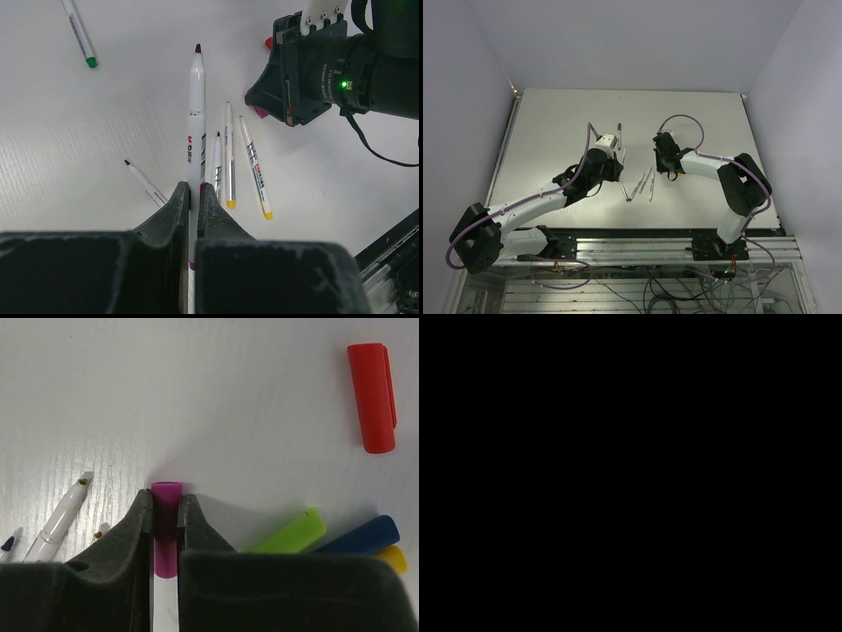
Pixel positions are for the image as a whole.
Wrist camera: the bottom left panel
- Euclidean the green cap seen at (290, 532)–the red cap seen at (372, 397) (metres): 0.060
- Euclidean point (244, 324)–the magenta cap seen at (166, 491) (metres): 0.069
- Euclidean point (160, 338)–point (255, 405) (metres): 0.044
